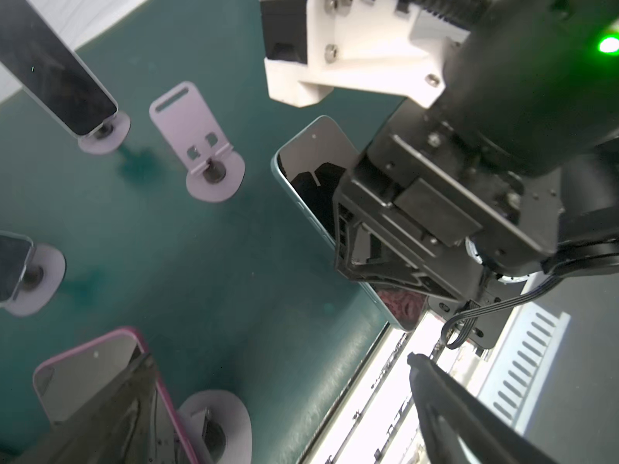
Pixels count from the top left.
line length the surface at column 562, row 408 to the surface at column 5, row 187 ... 733 mm
the surface at column 285, row 283 depth from viewpoint ... 305 mm
depth at the surface at column 562, row 408 ... 270 mm
viewer distance to the surface at column 354, row 364 ... 279 mm
Euclidean the surface at column 354, row 364–the surface at column 387, row 368 ... 33 mm
viewer distance to the surface at column 555, row 43 ... 75 mm
sensor-to-surface at column 79, row 104 distance ... 310 mm
